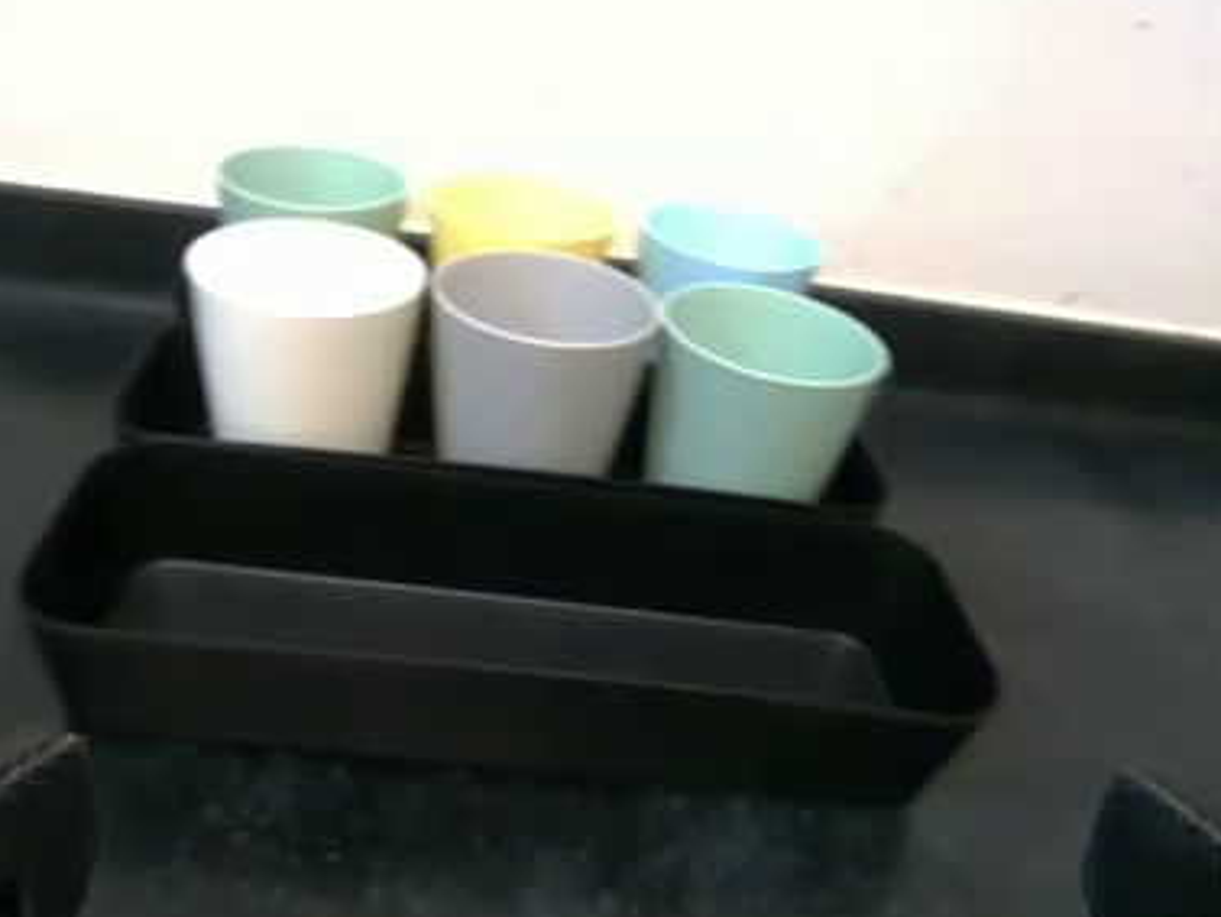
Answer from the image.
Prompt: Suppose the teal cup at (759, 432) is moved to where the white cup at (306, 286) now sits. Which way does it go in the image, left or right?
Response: left

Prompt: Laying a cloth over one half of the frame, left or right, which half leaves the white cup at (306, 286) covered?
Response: left

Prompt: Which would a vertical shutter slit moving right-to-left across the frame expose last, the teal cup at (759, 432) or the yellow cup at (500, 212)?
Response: the yellow cup

